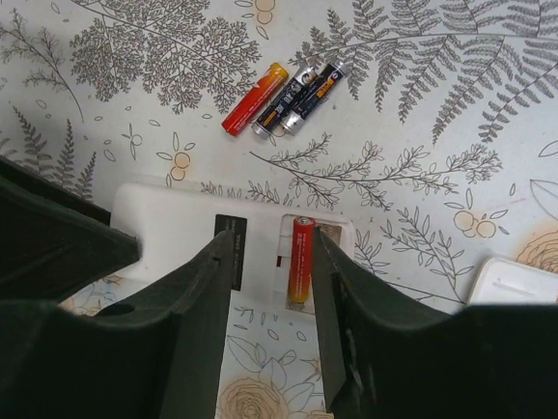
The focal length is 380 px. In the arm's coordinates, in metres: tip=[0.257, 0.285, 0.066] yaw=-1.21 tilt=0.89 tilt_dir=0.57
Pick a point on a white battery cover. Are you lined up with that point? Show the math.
White battery cover: pixel (516, 282)
Where the gripper would land if lowered vertically: (290, 230)
Offset right in the picture ≈ 0.103 m
Offset up in the picture ≈ -0.023 m
Picture right, in the arm's axes = (cos(yaw), sin(yaw)) = (cos(-1.21), sin(-1.21)) = (0.353, -0.936)
Picture up, in the arm's axes = (-sin(yaw), cos(yaw)) = (0.936, 0.353)
Move = offset right × picture right + offset up × picture up = 0.103 × (0.353, -0.936) + (-0.023) × (0.936, 0.353) = (0.015, -0.105) m
New position = tip + move = (0.257, 0.285) + (0.015, -0.105) = (0.272, 0.180) m
Distance to move = √(0.015² + (-0.105)²) = 0.106 m
Lined up (within 0.02 m)? 0.106 ≥ 0.02, so no
